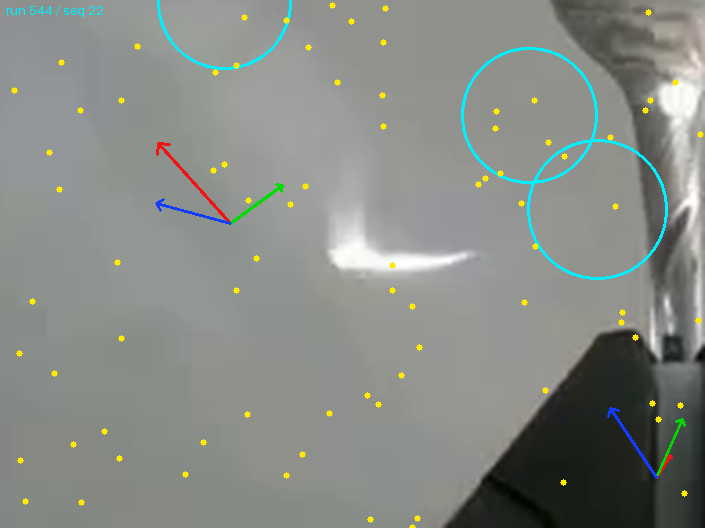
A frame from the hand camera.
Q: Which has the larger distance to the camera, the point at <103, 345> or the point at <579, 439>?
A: the point at <103, 345>
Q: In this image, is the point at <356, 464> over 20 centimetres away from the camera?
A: yes
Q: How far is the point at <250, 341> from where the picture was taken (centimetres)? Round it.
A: 29 centimetres
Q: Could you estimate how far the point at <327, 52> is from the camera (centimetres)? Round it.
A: 31 centimetres
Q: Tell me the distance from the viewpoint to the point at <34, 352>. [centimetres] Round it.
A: 32 centimetres
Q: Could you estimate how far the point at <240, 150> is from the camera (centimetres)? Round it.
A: 31 centimetres
